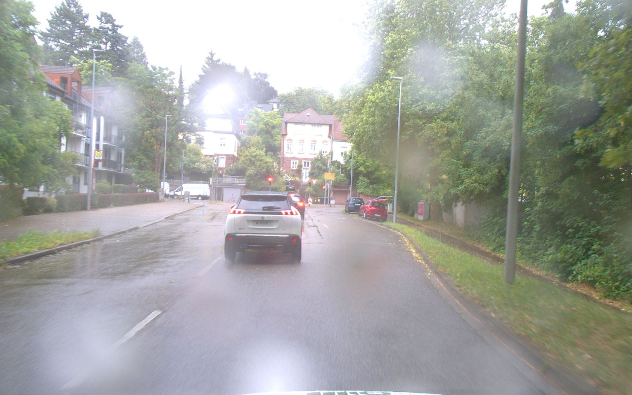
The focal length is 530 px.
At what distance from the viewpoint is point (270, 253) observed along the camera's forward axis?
11358 mm

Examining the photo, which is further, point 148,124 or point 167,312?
point 148,124

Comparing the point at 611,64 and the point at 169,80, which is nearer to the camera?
the point at 611,64

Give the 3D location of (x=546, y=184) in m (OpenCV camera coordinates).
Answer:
(9.43, -0.38, 22.23)

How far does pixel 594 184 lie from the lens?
22465mm

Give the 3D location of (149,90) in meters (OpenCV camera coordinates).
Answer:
(-18.93, -10.91, 58.49)

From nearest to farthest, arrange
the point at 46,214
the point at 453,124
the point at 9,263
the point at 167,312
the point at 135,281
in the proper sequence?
1. the point at 167,312
2. the point at 135,281
3. the point at 9,263
4. the point at 46,214
5. the point at 453,124

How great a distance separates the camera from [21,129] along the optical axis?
19.2 metres

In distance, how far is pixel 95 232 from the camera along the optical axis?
15783 mm

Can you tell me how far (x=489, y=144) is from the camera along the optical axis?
1025 inches

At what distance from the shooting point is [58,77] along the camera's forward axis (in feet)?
162

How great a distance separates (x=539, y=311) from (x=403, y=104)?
1126 inches

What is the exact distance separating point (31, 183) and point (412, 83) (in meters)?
25.8

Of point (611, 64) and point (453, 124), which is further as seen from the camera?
point (453, 124)

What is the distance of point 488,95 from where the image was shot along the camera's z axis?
29274 mm

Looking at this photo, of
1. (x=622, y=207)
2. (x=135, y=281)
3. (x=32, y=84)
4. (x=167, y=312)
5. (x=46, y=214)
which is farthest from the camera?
(x=46, y=214)

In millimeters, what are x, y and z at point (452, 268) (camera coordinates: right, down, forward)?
(2597, 1392, 10484)

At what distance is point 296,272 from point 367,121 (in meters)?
27.6

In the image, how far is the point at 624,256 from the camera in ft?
57.7

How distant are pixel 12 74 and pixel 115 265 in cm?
1150

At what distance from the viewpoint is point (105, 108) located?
190 ft

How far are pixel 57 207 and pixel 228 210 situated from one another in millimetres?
20484

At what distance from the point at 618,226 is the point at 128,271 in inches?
652
